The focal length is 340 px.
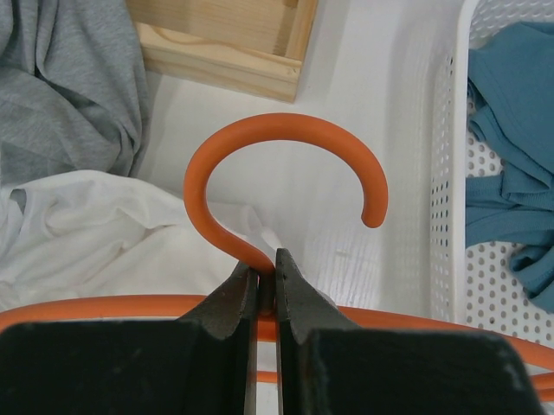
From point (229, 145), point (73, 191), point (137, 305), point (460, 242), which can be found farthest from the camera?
point (73, 191)

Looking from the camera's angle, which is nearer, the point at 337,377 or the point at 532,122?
the point at 337,377

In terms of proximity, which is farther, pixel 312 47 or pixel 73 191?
pixel 312 47

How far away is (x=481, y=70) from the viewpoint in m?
0.303

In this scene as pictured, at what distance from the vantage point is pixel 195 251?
27.7cm

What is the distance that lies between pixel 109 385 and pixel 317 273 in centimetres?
28.9

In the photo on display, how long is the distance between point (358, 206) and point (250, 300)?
9.65 inches

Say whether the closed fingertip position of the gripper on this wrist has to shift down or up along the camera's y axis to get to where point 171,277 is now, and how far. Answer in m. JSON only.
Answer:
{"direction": "down", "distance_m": 0.035}

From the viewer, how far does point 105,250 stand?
0.826ft

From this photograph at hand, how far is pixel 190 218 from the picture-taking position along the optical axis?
10.6 cm

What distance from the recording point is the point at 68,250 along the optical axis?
246 millimetres

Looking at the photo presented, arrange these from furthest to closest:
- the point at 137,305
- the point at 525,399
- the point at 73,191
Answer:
the point at 73,191 > the point at 137,305 > the point at 525,399

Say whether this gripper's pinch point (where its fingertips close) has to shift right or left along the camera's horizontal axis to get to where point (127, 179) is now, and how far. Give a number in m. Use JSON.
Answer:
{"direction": "left", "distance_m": 0.107}

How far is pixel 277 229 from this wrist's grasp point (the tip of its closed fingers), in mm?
165

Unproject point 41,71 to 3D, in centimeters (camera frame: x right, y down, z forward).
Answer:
(-17.8, -10.5, 25.3)

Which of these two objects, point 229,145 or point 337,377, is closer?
point 337,377

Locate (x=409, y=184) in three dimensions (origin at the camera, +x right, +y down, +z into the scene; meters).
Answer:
(0.127, -0.025, 0.323)

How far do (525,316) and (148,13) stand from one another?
1.499 ft

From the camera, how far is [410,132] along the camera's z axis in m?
0.328

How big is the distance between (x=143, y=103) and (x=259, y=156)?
0.379ft

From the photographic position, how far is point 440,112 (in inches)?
11.59

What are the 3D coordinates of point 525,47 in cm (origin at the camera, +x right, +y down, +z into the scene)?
(22.3, -14.6, 30.1)

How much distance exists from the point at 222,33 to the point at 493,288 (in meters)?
0.352

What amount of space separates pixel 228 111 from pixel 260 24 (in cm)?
9.1

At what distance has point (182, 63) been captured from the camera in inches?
11.60

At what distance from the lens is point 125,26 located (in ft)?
0.866

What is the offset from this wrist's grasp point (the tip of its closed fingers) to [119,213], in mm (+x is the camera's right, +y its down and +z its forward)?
(-118, -18, 110)
